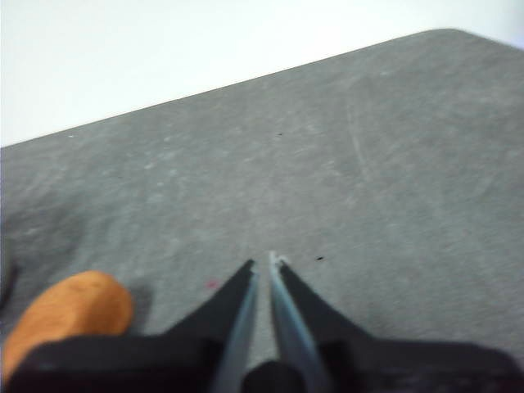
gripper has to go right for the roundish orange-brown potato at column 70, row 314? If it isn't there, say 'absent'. No.
